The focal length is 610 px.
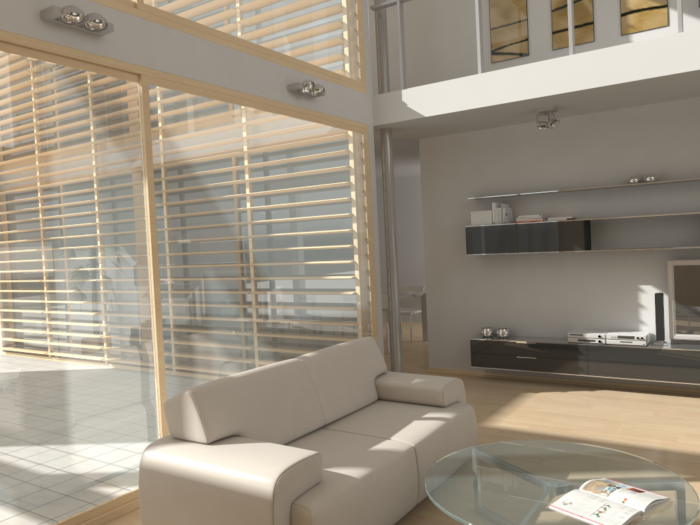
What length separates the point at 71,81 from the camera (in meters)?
3.40

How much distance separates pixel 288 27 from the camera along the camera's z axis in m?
4.99

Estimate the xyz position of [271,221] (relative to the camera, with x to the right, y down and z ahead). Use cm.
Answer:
(-61, -32, 476)

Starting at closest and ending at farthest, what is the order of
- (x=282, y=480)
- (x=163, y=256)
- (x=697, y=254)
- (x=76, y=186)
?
(x=282, y=480)
(x=76, y=186)
(x=163, y=256)
(x=697, y=254)

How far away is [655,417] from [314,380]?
3018 mm

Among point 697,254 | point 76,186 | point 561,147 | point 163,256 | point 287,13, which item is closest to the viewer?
point 76,186

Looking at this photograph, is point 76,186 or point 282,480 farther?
point 76,186

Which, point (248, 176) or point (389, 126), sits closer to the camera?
point (248, 176)

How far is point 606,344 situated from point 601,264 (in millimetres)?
799

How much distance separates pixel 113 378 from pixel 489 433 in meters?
2.83

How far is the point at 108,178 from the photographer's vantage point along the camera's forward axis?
3.58 meters

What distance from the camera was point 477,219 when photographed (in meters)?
6.38

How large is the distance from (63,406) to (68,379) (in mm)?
148

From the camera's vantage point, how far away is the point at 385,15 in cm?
620

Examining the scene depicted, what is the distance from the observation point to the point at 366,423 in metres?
3.73

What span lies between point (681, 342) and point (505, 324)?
1.68 meters

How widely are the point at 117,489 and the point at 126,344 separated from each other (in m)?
0.85

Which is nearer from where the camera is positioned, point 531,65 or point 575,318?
point 531,65

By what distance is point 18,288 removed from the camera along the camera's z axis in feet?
10.3

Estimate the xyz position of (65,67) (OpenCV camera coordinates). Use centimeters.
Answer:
(-158, -109, 338)

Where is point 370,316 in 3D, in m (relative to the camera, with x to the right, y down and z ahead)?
(0.20, 0.53, 5.95)

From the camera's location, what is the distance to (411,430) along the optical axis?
357 cm

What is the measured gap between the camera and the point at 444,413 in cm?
386
